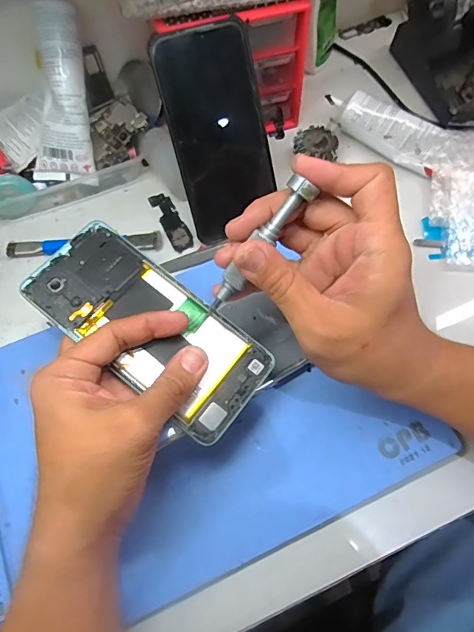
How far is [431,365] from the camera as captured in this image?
0.26 m

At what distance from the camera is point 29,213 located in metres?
0.43

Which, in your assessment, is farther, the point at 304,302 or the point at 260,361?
the point at 260,361

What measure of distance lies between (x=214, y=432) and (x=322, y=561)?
0.15 m

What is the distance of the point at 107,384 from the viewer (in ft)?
0.96

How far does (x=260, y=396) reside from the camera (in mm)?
340

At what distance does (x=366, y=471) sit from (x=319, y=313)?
0.452ft

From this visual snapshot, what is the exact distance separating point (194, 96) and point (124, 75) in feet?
0.48

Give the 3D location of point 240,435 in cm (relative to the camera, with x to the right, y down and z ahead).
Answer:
(0.2, 8.6, 32.7)

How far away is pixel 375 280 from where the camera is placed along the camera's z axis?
23.6 centimetres

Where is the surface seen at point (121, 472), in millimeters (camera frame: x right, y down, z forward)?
(-59, 80, 232)

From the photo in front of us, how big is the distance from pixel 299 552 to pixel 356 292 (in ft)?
0.72

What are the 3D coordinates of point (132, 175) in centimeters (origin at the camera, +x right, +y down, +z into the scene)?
(-10.2, -13.8, 44.6)

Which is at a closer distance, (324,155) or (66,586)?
(66,586)

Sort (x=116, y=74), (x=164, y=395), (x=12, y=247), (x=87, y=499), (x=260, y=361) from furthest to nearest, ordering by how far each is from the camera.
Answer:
(x=116, y=74) → (x=12, y=247) → (x=260, y=361) → (x=164, y=395) → (x=87, y=499)

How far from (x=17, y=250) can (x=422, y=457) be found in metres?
0.38

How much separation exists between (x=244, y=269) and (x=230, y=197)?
15.4 centimetres

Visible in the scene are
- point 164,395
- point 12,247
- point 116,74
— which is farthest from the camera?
point 116,74

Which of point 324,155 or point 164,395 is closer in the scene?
point 164,395

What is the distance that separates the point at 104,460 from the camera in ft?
0.76

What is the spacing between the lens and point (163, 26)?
0.36m

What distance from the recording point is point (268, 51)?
1.323 feet

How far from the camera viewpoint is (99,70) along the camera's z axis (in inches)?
17.43
